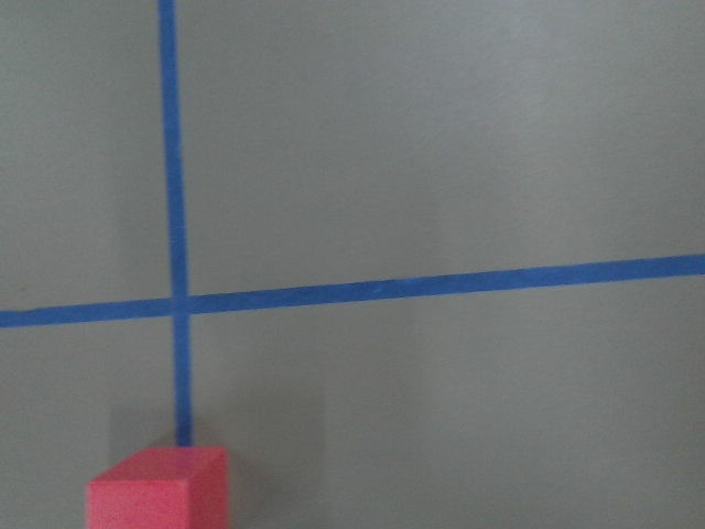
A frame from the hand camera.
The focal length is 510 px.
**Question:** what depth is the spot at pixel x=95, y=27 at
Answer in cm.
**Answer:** Around 30.0 cm.

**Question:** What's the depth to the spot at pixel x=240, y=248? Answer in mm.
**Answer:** Around 283 mm.

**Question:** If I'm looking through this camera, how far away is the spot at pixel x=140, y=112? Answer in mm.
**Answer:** Around 294 mm.

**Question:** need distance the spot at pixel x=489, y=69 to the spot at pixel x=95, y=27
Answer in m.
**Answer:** Around 0.230 m.

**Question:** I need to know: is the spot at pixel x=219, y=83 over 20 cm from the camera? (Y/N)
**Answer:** Y.

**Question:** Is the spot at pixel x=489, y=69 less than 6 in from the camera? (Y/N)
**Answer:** N.

